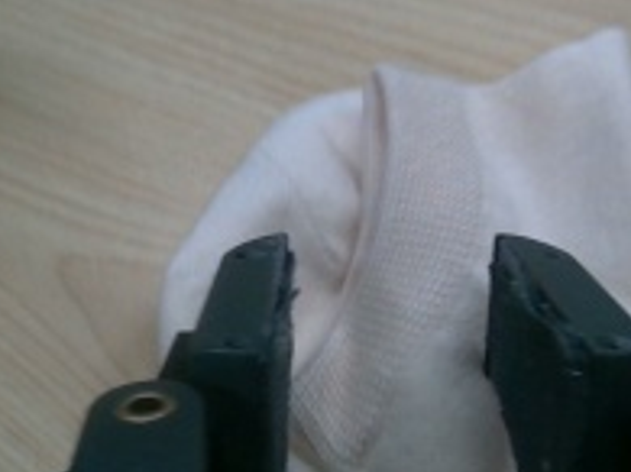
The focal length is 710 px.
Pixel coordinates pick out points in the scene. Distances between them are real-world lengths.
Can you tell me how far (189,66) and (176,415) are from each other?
11.9cm

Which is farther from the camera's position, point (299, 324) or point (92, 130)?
point (92, 130)

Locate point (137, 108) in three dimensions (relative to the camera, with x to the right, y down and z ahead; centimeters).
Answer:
(-4.1, -2.9, 16.5)

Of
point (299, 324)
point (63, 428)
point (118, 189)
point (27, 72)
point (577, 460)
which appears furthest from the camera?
point (27, 72)

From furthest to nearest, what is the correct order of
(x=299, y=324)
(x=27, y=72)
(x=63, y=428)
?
1. (x=27, y=72)
2. (x=63, y=428)
3. (x=299, y=324)

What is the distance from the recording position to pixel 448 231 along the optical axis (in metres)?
0.10

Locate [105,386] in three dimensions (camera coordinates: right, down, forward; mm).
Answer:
(-38, 27, 127)

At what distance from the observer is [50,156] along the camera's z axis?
0.525 ft

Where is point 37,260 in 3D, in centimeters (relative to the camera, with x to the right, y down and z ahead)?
(-5.7, 0.5, 14.5)

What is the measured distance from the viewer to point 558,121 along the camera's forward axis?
0.12 metres

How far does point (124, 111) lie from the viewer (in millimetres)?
165

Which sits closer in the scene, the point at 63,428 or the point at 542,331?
the point at 542,331

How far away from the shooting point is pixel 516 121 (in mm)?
123

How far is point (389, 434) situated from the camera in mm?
91

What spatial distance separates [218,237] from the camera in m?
0.12

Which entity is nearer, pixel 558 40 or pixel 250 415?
pixel 250 415

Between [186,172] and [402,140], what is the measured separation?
0.191 ft

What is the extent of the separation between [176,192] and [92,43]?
56 millimetres

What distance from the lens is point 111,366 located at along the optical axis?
0.13 meters

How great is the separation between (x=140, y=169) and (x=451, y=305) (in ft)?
0.28

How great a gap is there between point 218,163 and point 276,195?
0.130 ft

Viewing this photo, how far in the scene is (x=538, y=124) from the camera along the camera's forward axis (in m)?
0.12
